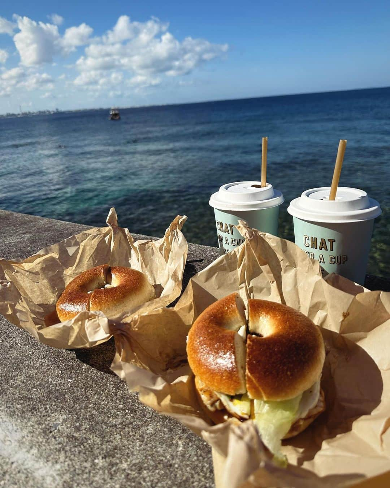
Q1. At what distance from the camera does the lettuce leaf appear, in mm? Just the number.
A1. 381

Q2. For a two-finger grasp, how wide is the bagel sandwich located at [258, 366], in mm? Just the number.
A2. 111

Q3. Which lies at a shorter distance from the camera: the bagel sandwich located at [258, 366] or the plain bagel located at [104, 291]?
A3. bagel sandwich

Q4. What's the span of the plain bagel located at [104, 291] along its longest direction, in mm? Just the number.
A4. 99

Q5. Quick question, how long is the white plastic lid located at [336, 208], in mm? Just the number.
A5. 88

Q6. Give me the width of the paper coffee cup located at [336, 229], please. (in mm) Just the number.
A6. 86

